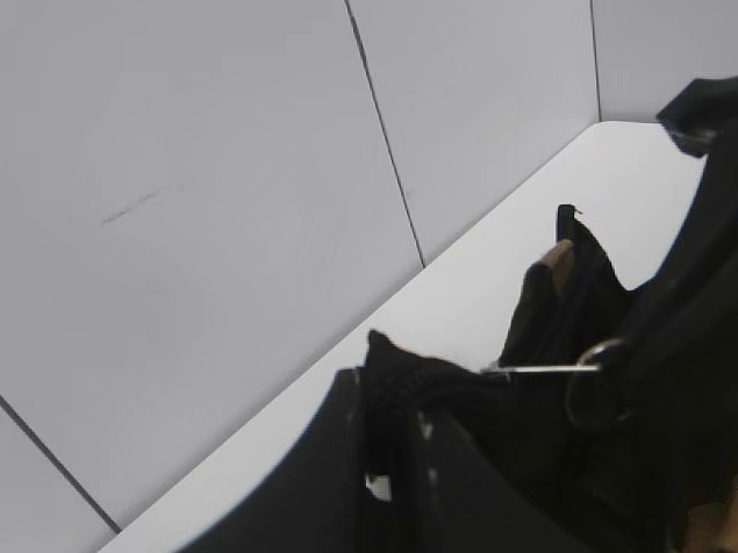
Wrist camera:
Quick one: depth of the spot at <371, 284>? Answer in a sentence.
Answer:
Its depth is about 57.8 centimetres.
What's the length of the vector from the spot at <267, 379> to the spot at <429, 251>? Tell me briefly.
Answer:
~22.1 centimetres
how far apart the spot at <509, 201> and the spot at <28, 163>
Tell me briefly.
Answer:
About 48.2 centimetres, straight-line.
